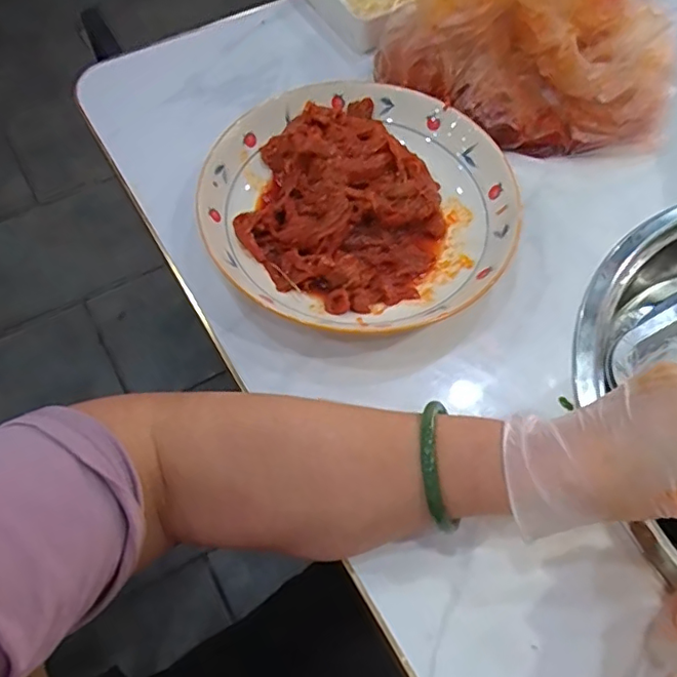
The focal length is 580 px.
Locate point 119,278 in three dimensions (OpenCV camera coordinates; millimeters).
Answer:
(-465, -127, 1239)

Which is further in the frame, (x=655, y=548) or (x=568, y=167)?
(x=568, y=167)

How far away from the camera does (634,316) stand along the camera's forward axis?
0.43m

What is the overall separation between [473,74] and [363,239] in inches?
6.63

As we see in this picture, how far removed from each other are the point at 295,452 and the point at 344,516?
0.04m

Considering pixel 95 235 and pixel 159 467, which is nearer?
pixel 159 467

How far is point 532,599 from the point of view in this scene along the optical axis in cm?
33.8

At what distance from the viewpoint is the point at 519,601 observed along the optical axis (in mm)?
337

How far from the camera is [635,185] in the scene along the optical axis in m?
0.48

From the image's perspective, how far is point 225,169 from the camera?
0.43m

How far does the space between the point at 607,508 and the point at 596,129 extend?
1.078 feet

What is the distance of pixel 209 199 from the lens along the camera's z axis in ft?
1.37

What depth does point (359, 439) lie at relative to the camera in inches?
12.05

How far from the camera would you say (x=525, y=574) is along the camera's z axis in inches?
13.51

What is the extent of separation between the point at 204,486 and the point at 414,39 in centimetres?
36.7

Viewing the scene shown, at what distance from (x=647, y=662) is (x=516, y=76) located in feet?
1.41

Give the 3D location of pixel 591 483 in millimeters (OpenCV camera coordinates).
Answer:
(122, 70, 282)

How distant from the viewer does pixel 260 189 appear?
453mm

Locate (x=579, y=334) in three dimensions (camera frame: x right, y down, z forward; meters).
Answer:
(0.173, -0.003, 0.419)

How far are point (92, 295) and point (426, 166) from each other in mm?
958

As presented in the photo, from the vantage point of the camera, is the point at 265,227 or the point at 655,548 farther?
the point at 265,227

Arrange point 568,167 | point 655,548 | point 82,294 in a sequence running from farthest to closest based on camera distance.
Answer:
point 82,294 > point 568,167 > point 655,548

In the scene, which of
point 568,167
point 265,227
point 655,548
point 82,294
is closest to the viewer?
point 655,548
